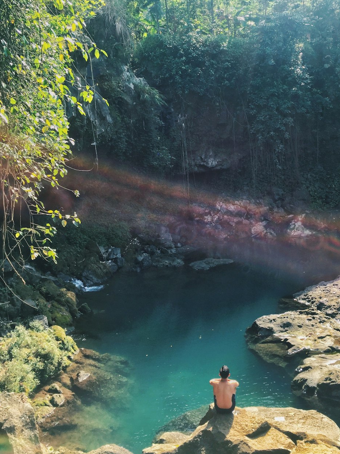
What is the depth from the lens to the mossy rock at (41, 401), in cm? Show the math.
Opposite edges: (31, 404), (50, 402)
Real size across the view ≈ 32.9 cm
Size in pixels = √((50 - 31)² + (404 - 402)²) = 19 px
Focal length ≈ 370 px
Distance = focal length · real size / size in pixels = 370 · 32.9 / 19 = 640.7 cm
